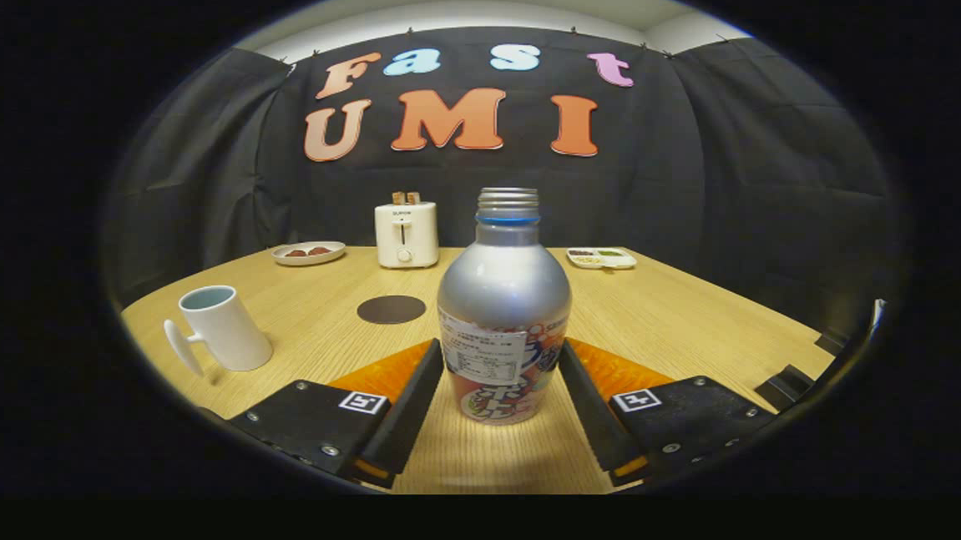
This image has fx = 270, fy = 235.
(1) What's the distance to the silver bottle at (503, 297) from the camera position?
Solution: That's 11.0cm.
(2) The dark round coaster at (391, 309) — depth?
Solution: It's about 34.8cm away.
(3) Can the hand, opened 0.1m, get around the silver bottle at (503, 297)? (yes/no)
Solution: Yes
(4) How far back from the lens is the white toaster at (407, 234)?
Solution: Roughly 55.8cm.
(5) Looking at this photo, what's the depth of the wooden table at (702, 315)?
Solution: Roughly 29.5cm.
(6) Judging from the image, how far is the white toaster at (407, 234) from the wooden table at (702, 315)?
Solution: Just about 58.2cm.
